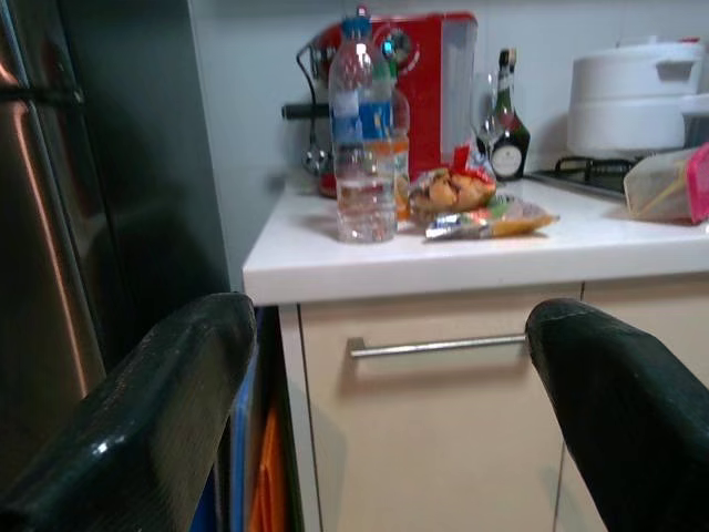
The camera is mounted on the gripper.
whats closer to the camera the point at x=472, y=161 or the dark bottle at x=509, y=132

point at x=472, y=161

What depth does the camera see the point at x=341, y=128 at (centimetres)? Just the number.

42.7

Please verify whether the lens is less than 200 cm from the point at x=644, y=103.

Yes

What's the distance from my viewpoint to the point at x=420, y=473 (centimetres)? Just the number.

50.3

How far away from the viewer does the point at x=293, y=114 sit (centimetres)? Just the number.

77.9

